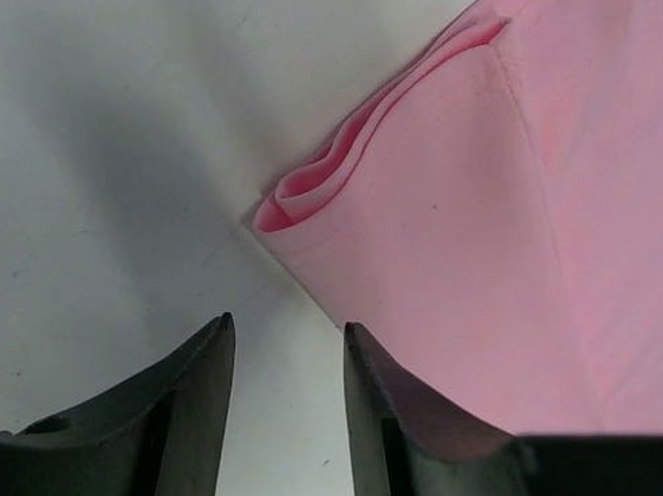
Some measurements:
Prompt: Say whether the spot at pixel [79, 172] is located less than 6 centimetres from the camera that shot this.
Response: no

Prompt: Guess how far the spot at pixel [489, 399] is from the lens. (Unit: cm) Round it.
Response: 28 centimetres or so.

Prompt: is the camera less than 10 centimetres away from the spot at pixel [658, 25]
Response: no

Prompt: quick q: the spot at pixel [476, 283] under 10 centimetres from the cam?
Response: no

Prompt: camera distance: the spot at pixel [383, 139] less than the spot at pixel [137, 495]?
Response: no

Prompt: depth of the spot at pixel [401, 335]
(Unit: cm) Round it.
Response: Roughly 22 centimetres.

